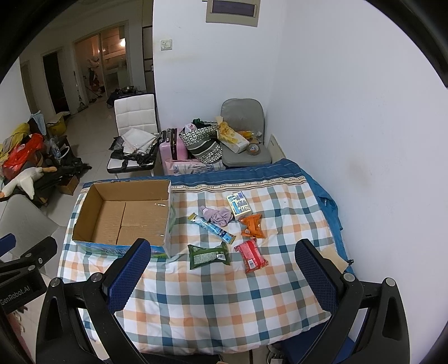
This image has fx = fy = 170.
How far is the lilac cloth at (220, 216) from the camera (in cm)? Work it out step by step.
True size ≈ 10.0 cm
Edges: (203, 215), (232, 218)
Size in the image = √((232 - 203)² + (218 - 215)²) = 29 px
Distance = focal length × true size / size in the image = 170 × 10.0 / 29 = 58.6 cm
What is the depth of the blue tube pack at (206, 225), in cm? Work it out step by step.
True size ≈ 17.6 cm
Edges: (189, 216), (233, 240)
Size in the image = √((233 - 189)² + (240 - 216)²) = 50 px
Distance = focal length × true size / size in the image = 170 × 17.6 / 50 = 59.8 cm
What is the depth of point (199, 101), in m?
1.314
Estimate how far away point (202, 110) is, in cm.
138.1
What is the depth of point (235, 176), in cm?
75.5
